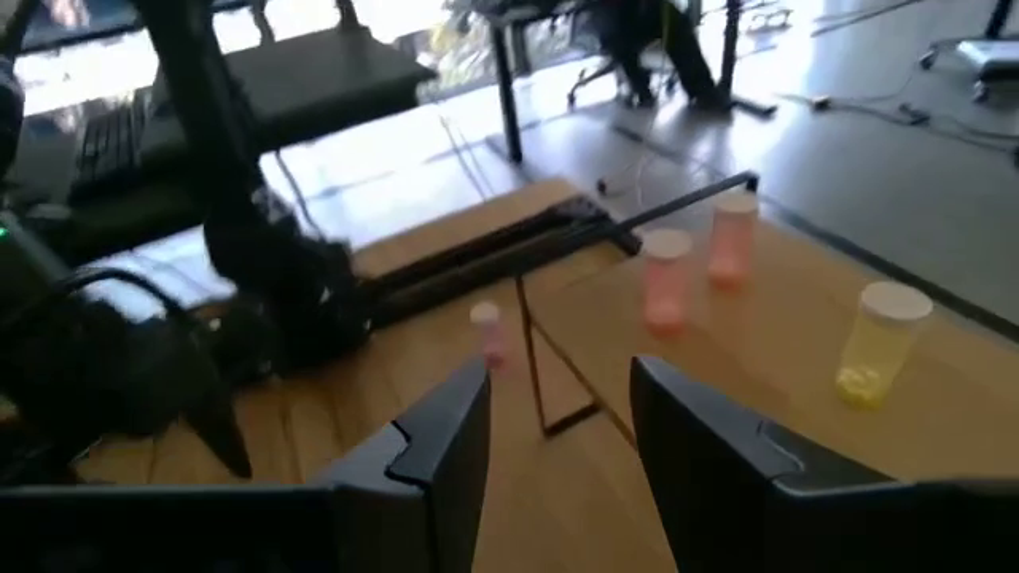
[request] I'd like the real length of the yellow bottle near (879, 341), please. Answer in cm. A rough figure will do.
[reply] 6 centimetres
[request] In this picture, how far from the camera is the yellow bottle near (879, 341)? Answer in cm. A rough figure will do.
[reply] 23 centimetres
